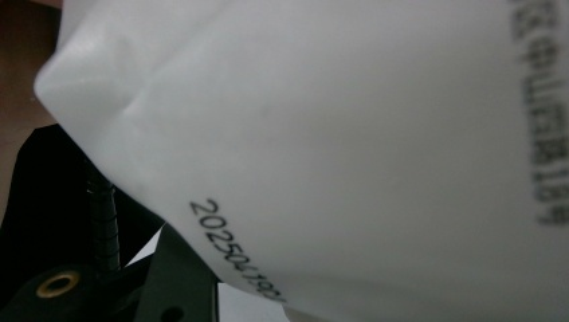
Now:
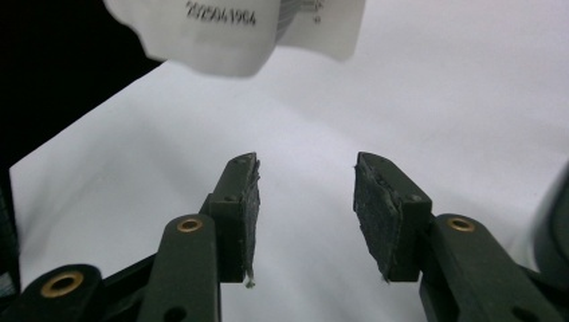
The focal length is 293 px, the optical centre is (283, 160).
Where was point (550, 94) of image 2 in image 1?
out of view
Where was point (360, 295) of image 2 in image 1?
out of view
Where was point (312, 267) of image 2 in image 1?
out of view
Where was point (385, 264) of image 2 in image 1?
on the gripper
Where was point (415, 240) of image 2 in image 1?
on the gripper
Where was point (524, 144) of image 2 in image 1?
out of view
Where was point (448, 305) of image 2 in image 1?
on the gripper
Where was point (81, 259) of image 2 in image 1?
out of view
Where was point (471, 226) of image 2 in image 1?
on the gripper
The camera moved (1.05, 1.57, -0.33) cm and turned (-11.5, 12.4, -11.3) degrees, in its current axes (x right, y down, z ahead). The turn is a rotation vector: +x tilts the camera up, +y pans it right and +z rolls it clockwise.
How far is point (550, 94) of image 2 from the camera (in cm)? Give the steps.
Match in image 1: out of view, so can't triangulate
Depth ≈ 18.4 cm
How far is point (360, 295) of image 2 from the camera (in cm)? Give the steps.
Match in image 1: out of view, so can't triangulate
Depth ≈ 14.5 cm
